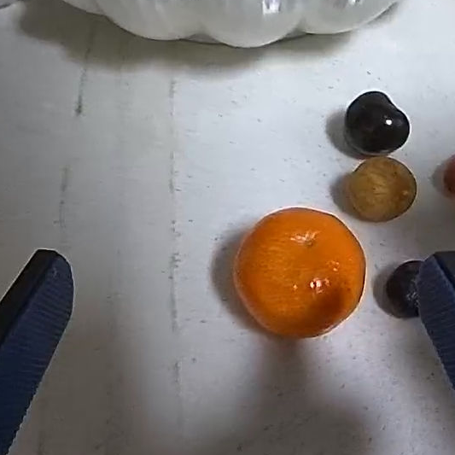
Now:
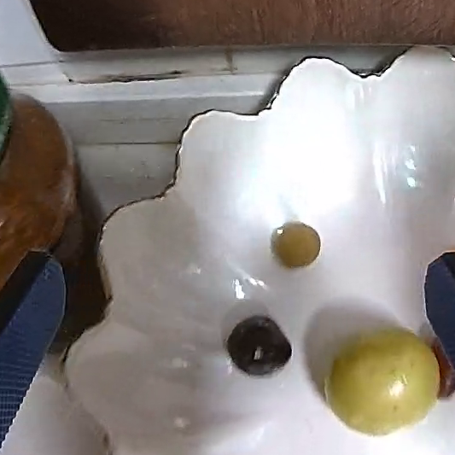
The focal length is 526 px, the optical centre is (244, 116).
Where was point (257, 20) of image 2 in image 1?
out of view
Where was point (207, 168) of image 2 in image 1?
out of view
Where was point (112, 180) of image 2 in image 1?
out of view
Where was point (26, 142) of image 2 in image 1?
out of view
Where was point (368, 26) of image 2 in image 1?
out of view
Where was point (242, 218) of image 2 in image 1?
out of view
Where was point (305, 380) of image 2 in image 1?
out of view
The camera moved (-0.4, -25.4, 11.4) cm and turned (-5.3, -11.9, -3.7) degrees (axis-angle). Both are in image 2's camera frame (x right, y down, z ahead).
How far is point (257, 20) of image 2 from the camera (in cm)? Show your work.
Match in image 1: out of view, so can't triangulate
Depth by eye ~ 22.6 cm
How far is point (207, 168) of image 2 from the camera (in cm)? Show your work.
Match in image 1: out of view, so can't triangulate
Depth by eye ~ 24.2 cm
